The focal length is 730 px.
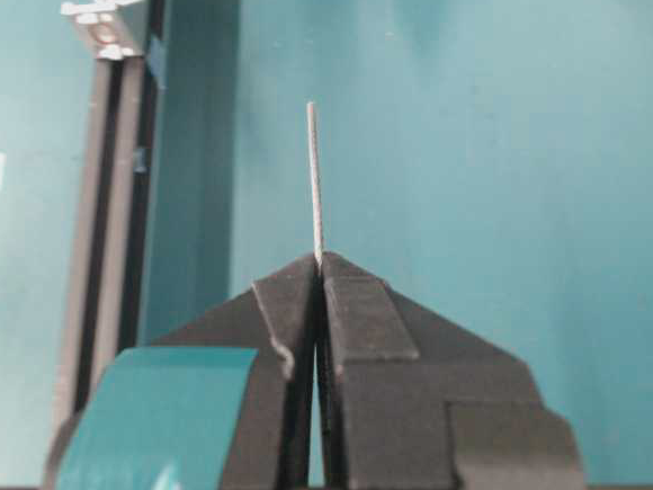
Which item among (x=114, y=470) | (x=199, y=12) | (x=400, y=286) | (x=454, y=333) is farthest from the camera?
(x=199, y=12)

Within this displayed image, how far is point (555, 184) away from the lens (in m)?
0.282

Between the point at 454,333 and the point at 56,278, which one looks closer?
the point at 454,333

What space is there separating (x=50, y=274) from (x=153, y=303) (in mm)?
45

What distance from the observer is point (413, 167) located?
0.955ft

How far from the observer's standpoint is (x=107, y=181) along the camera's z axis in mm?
264

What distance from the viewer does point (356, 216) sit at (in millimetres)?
287

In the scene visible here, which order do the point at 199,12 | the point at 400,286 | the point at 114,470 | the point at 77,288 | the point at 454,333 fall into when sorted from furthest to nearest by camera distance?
1. the point at 199,12
2. the point at 400,286
3. the point at 77,288
4. the point at 454,333
5. the point at 114,470

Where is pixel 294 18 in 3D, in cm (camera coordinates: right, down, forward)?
(-1.4, -9.8, 31.9)

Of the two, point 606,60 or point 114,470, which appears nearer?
point 114,470

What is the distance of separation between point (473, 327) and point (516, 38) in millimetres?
124

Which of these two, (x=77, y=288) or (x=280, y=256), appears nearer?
(x=77, y=288)

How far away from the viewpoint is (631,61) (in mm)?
295

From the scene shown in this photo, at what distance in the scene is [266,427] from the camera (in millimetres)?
67

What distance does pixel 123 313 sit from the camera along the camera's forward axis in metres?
0.248

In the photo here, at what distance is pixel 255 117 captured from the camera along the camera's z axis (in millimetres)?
306

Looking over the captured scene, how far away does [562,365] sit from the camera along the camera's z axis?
0.850 ft

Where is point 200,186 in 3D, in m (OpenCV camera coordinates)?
(-0.051, -0.024, 0.298)

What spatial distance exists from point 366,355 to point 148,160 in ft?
0.683

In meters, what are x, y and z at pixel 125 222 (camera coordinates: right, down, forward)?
(-0.070, -0.008, 0.254)

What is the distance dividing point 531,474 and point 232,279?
225mm

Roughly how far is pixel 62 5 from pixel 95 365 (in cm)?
17.9

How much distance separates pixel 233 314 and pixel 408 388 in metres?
0.033
